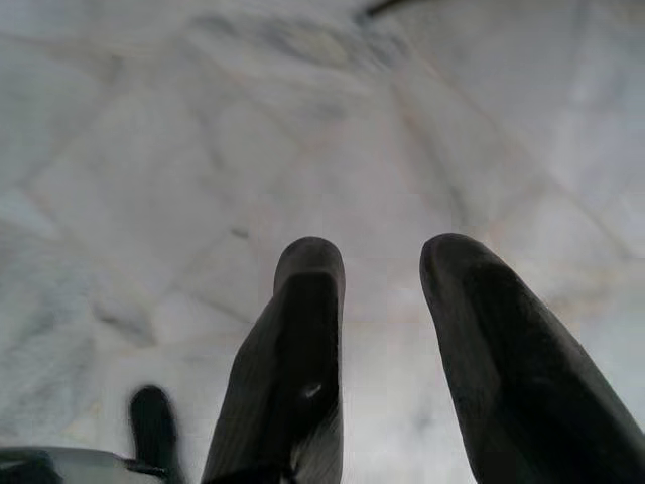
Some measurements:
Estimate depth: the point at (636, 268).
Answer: Maybe 655 millimeters.
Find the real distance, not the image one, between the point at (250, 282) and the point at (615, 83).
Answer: About 812 millimeters, straight-line.
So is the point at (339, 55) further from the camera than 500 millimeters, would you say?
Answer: Yes.
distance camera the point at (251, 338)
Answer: About 71 millimeters from the camera.
